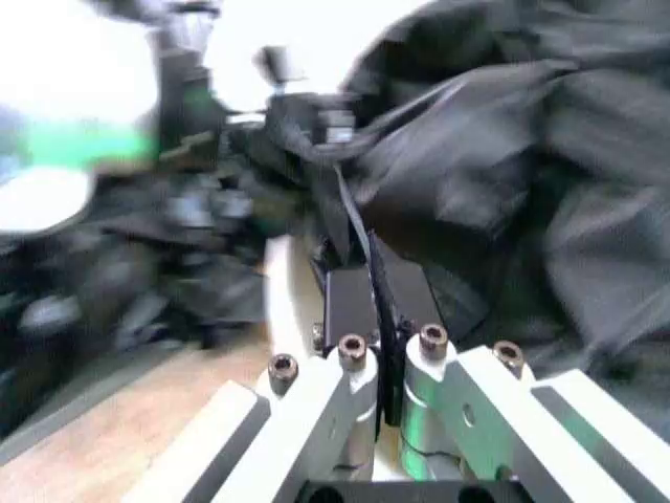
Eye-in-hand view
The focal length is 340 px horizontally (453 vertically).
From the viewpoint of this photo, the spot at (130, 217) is 62.2 cm away.
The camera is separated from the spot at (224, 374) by 65.0 cm.
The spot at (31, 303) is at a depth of 57.0 cm.
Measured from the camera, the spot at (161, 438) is 56.8 cm away.
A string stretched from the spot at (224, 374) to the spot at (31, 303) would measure 33.1 cm.
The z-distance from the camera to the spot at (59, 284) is 58.2 cm.
